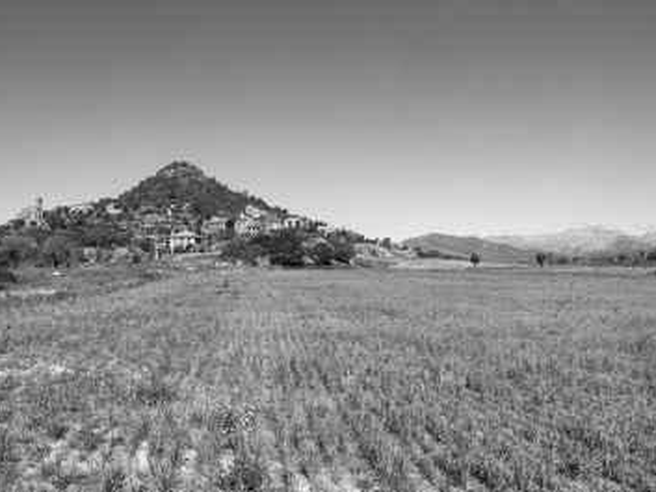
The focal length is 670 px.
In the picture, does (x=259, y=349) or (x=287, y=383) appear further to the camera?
(x=259, y=349)

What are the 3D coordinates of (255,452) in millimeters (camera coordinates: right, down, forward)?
(-789, 2414, 8213)

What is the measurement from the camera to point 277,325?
2398cm

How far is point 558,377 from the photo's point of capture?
12.7 meters

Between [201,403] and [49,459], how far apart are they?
122 inches

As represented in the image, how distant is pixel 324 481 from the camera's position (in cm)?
725

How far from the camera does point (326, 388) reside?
1244cm

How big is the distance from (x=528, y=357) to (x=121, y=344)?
10401 mm

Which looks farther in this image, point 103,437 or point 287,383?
point 287,383

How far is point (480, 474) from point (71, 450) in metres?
4.90

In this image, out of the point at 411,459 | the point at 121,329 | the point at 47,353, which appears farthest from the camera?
the point at 121,329

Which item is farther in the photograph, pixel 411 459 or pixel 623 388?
pixel 623 388

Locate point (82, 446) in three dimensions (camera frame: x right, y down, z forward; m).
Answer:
(-2.83, 2.41, 8.89)

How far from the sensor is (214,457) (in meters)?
8.19

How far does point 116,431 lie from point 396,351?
8626 mm

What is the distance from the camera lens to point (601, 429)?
27.5 feet

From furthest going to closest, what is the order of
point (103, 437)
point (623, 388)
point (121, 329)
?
point (121, 329), point (623, 388), point (103, 437)

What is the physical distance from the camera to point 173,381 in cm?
1344

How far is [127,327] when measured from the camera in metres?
23.0

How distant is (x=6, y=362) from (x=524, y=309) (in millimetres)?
22796

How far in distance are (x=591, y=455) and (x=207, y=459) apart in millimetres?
4469

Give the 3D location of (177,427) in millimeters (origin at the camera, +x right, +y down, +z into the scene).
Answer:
(-1896, 2406, 9500)

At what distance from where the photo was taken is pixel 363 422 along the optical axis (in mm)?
9483
